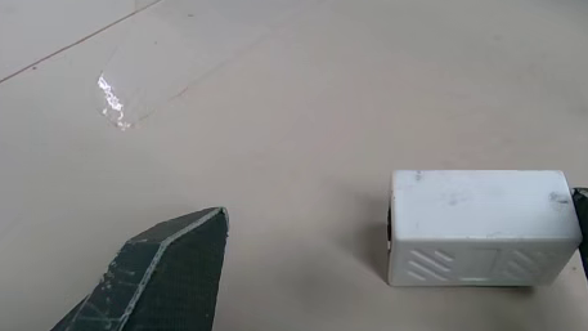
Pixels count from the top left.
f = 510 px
Q: how wide is the white coupler, more than 5 centimetres? Answer in JSON.
A: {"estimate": false}
Q: Along whichever side is longest, how long is the white coupler, in cm? Answer in JSON.
A: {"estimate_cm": 3.5}
